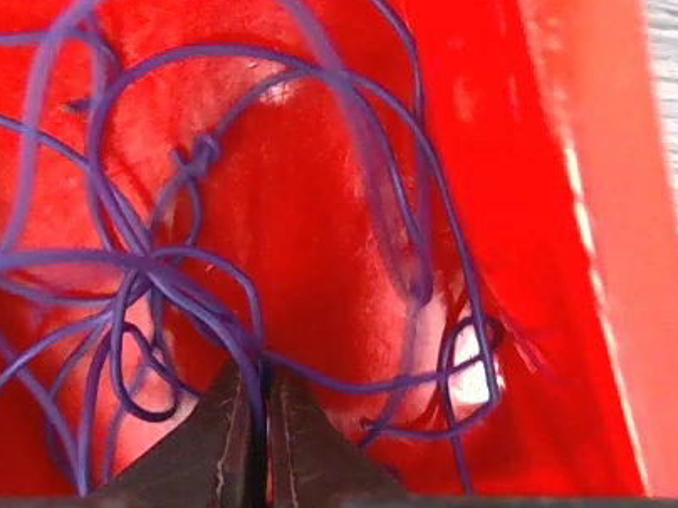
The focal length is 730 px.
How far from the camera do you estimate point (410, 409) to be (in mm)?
153

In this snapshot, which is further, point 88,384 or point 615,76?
point 88,384

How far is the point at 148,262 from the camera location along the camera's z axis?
0.14 metres

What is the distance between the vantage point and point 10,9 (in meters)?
0.13

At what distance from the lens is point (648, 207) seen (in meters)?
0.07

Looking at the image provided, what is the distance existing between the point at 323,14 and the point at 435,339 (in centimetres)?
6.6

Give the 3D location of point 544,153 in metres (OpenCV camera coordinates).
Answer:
(0.018, -0.009, 0.068)

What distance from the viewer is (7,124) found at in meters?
0.14

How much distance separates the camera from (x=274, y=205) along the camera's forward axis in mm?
142

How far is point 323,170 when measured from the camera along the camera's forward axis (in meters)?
0.14

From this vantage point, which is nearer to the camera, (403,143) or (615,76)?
(615,76)

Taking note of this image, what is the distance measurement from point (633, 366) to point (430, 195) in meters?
0.08

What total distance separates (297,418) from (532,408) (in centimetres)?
6.4

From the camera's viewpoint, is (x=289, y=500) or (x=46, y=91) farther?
(x=46, y=91)

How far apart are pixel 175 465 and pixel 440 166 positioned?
7.8 centimetres

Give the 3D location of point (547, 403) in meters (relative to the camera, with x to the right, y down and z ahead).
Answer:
(0.042, 0.030, 0.149)

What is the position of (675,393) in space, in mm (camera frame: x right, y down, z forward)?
(32, 13, 71)

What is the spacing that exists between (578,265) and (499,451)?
96 mm

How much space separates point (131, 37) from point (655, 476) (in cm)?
11.2

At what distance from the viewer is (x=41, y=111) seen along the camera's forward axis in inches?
5.39

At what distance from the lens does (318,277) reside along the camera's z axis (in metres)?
0.14
